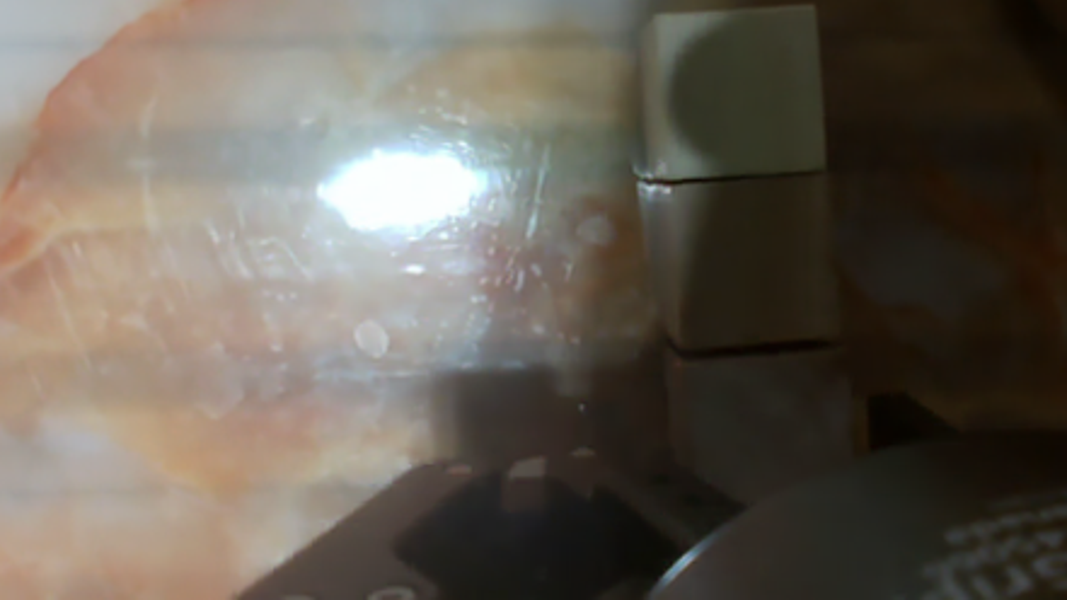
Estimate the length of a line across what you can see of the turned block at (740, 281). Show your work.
Physical size ~ 3.0 cm
Opposite edges: (733, 180), (746, 347)
Size in the image = sqrt((746 - 733)**2 + (347 - 180)**2) = 168 px
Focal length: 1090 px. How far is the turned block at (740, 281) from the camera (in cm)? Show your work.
Depth = focal length * physical size / size in the image = 1090 * 3.0 / 168 = 19.5 cm
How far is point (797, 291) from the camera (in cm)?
19.7
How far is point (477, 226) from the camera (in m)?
0.224
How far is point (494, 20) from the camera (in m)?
0.224
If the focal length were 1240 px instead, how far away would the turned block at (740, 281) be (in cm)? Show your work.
Depth = focal length * physical size / size in the image = 1240 * 3.0 / 168 = 22.1 cm
